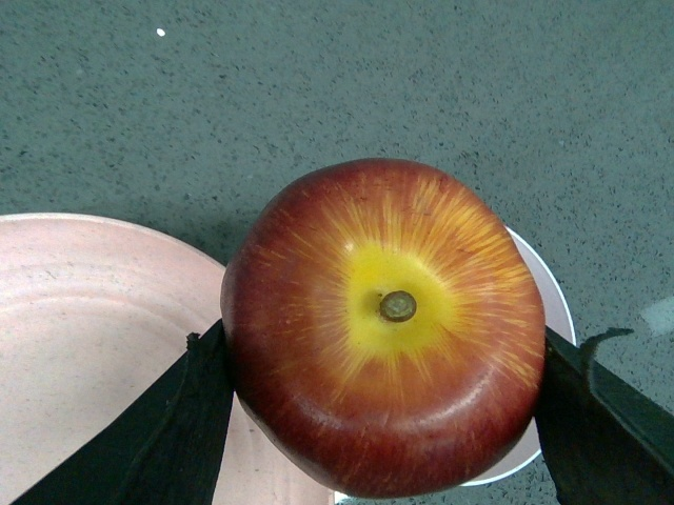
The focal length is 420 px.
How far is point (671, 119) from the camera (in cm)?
32.9
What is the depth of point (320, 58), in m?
0.268
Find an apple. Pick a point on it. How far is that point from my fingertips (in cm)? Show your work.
Where the fingertips would meet: at (378, 335), depth ≈ 10.2 cm
Apple: at (384, 321), depth ≈ 8.1 cm
Ahead = object depth - fingertip depth = 8.1 - 10.2 = -2.1 cm
Right of the fingertips ≈ -0.1 cm
Down from the fingertips ≈ -0.6 cm
Straight-line distance = sqrt(ahead^2 + right^2 + down^2) = sqrt((-2.1)^2 + (-0.1)^2 + (-0.6)^2) = 2.2 cm
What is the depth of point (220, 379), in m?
0.086
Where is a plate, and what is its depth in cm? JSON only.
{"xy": [103, 295], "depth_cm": 18.4}
